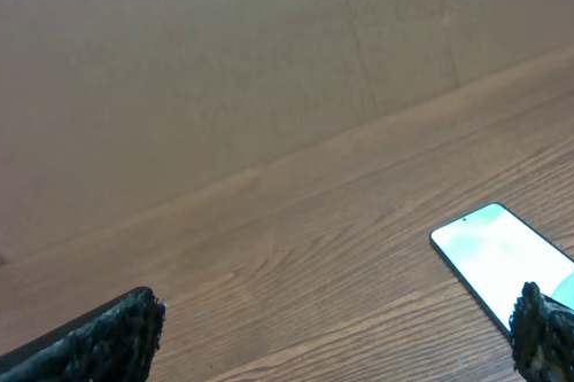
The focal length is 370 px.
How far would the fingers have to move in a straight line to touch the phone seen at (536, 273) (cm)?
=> Approximately 23.3 cm.
